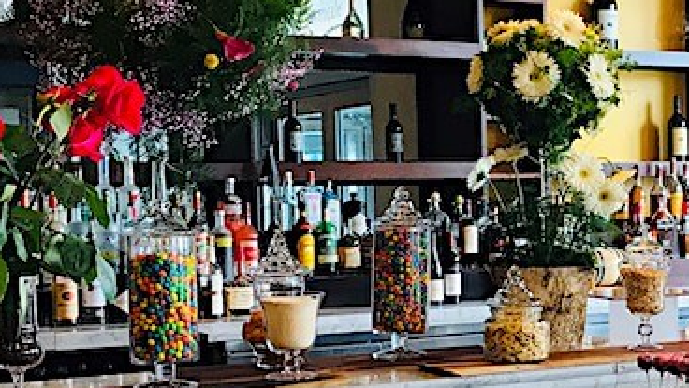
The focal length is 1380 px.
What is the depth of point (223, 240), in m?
5.438
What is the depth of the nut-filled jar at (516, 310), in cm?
362.5
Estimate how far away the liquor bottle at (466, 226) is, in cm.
612.5
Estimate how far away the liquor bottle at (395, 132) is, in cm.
642.2
